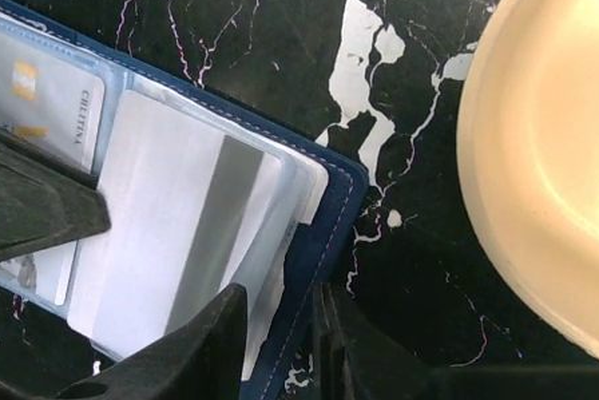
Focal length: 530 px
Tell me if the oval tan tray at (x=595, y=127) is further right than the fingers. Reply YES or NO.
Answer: YES
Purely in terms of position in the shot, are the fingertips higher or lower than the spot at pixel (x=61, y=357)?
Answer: higher
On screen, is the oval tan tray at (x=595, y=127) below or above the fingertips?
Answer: above
